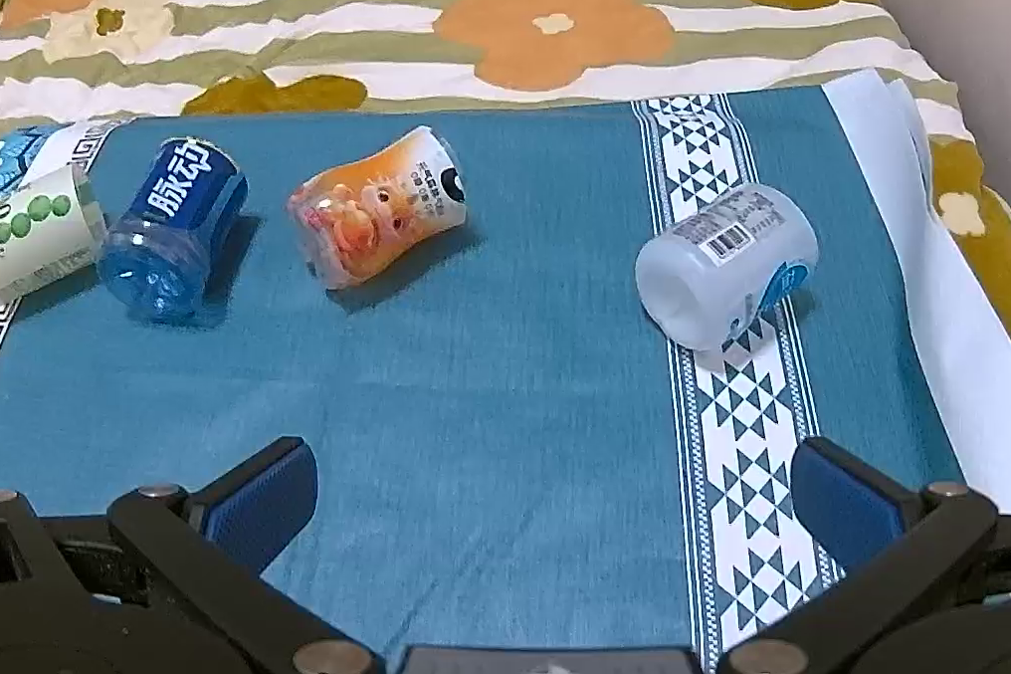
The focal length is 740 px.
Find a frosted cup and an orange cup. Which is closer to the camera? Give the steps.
Frosted cup: pixel (724, 266), depth: about 32.7 cm
Orange cup: pixel (381, 217), depth: about 36.1 cm
Comparison: 32.7 < 36.1
Closer to the camera: frosted cup
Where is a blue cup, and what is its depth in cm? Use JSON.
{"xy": [173, 227], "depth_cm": 34.6}
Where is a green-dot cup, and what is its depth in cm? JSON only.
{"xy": [33, 232], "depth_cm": 35.1}
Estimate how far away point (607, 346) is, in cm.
36.9
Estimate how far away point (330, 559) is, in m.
0.296
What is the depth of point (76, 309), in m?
0.380
